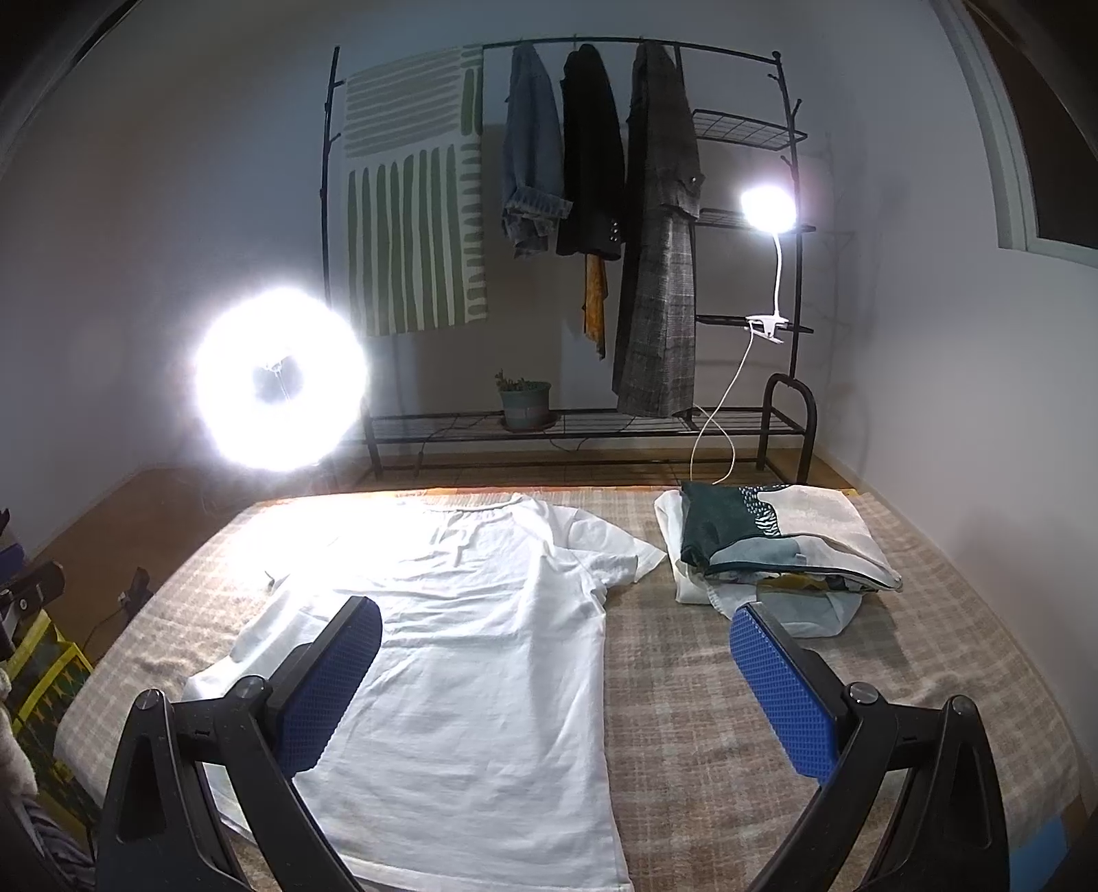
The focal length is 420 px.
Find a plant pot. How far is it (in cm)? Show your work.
Position in the image: (523, 407)
Opposite edges: (502, 405), (548, 405)
Size in the image = 548 - 502 = 46 px
True size ~ 13.4 cm
Distance = focal length * true size / size in the image = 420 * 13.4 / 46 = 122.3 cm
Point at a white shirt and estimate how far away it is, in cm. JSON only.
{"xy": [459, 772], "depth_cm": 25.9}
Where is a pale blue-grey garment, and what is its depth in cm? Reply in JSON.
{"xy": [535, 206], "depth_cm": 79.3}
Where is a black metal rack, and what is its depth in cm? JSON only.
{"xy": [764, 419], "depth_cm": 141.6}
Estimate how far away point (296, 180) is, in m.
1.166
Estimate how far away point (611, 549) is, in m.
0.520
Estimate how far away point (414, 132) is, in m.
0.862
